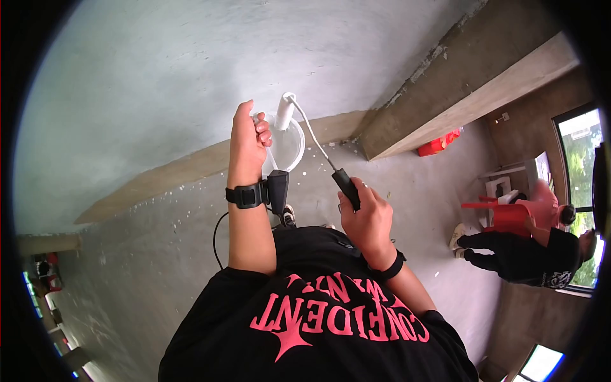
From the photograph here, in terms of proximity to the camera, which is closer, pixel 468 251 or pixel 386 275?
pixel 386 275

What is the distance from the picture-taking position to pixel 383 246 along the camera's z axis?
30.3 centimetres

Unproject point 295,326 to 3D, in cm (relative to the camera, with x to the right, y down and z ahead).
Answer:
(-1.8, 15.9, 19.4)

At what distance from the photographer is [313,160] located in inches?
58.09

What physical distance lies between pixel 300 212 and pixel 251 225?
1.198 metres

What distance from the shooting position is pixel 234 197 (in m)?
0.285

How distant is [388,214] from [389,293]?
137 mm

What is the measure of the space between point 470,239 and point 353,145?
145.7cm

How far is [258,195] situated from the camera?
0.988 ft

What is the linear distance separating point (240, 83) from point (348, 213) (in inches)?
20.19

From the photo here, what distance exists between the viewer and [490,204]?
4.053ft

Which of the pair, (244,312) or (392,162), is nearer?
(244,312)

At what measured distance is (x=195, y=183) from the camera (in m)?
1.393

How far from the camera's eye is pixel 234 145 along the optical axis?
10.96 inches

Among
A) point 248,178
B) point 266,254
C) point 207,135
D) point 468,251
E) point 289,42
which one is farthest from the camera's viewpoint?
point 468,251

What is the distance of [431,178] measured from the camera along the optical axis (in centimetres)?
153.7

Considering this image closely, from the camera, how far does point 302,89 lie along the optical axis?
0.662 meters

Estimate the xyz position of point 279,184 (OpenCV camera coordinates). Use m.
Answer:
(-0.048, -0.014, 0.303)

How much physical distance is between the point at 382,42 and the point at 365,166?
1.065 m

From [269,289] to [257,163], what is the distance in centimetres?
19.5

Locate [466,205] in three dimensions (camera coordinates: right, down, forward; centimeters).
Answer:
(144.6, 11.1, 138.0)

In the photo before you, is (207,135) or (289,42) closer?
(289,42)

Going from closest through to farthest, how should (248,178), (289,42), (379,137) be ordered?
1. (248,178)
2. (289,42)
3. (379,137)
